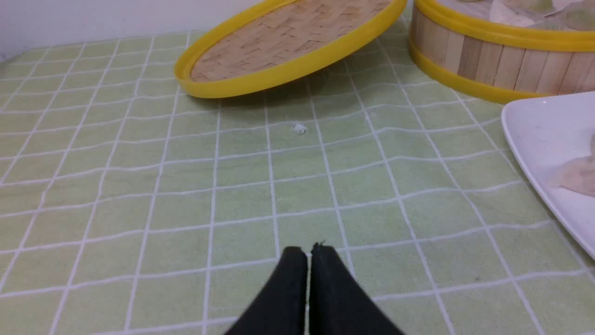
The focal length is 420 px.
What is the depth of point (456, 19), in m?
0.390
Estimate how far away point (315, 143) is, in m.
0.373
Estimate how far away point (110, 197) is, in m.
0.339
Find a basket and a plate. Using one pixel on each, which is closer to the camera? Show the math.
Basket: pixel (493, 65), depth ≈ 38.2 cm
Plate: pixel (534, 135), depth ≈ 34.5 cm
Comparison: 34.5 < 38.2
Closer: plate
